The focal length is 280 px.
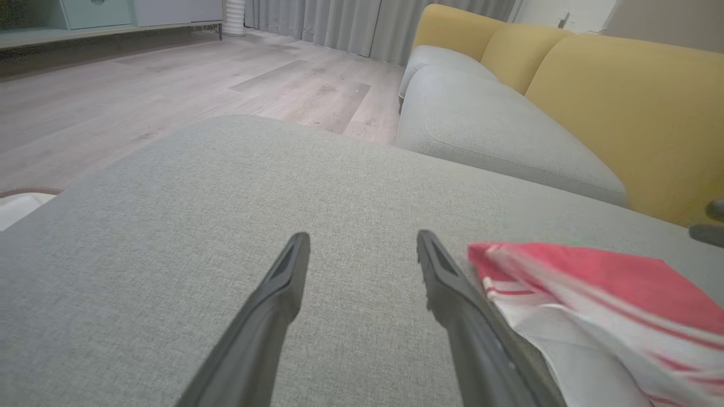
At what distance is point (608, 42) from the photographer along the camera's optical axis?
989 millimetres

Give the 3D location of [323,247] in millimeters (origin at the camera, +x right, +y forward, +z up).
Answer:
(-33, 241, -28)

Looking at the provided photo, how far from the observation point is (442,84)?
104.9cm

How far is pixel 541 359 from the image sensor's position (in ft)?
0.632

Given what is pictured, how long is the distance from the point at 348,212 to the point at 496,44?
2.557m

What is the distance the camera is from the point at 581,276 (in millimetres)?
231

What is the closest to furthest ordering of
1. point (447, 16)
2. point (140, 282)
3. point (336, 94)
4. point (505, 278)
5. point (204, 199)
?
point (140, 282) → point (505, 278) → point (204, 199) → point (336, 94) → point (447, 16)

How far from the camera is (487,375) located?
0.194 ft

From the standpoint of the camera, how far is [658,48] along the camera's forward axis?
77.4cm

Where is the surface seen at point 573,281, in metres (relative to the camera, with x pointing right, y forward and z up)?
(0.174, 0.221, -0.054)

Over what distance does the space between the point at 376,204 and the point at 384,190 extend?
3.3 centimetres

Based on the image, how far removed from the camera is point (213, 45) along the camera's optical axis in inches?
92.70

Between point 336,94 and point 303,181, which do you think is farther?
point 336,94

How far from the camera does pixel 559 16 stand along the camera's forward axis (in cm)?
190.8

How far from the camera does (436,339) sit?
0.646ft

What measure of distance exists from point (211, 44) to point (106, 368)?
117.58 inches

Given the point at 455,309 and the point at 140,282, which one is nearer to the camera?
the point at 455,309

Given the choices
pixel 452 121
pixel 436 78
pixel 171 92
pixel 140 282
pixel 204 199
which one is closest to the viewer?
pixel 140 282

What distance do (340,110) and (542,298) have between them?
1.643 m

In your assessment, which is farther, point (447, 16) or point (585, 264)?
point (447, 16)

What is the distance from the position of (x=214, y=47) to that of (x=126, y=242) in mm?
2759

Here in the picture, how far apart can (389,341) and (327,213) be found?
0.442ft

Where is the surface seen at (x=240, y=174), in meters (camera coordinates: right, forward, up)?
(-0.135, 0.306, 0.046)
